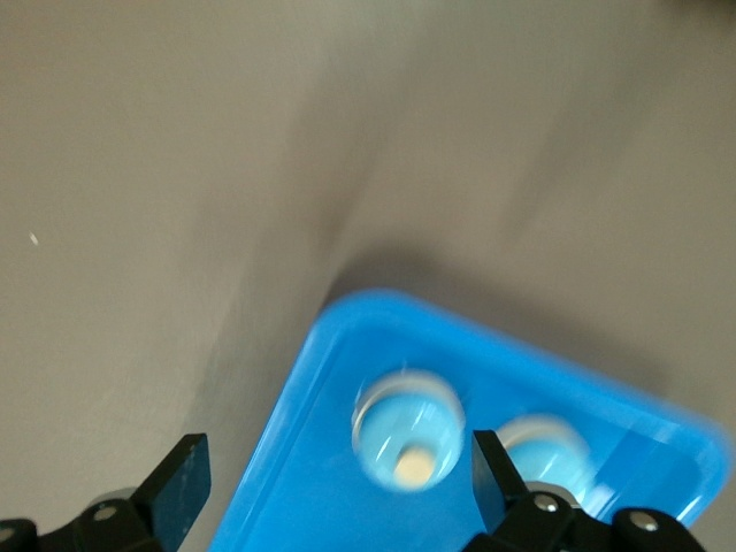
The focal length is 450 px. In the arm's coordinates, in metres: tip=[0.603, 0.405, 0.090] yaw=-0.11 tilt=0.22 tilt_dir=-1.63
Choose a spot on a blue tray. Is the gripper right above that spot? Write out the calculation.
Blue tray: at (305, 495)
Spot straight below the gripper: (347, 332)
Gap right in the image ≈ -0.030 m
Gap up in the image ≈ -0.116 m
Image right, in the arm's axes = (cos(yaw), sin(yaw)) = (cos(-0.11), sin(-0.11)) = (0.994, -0.110)
Image up, in the arm's axes = (-sin(yaw), cos(yaw)) = (0.110, 0.994)
Move = gap right · image right + gap up · image up = -0.030 · (0.994, -0.110) + (-0.116) · (0.110, 0.994) = (-0.043, -0.112) m
New position = tip + move = (0.603, 0.405) + (-0.043, -0.112) = (0.560, 0.293) m
Distance to move = √((-0.043)² + (-0.112)²) = 0.120 m
Lined up (within 0.02 m)? 0.120 ≥ 0.02, so no
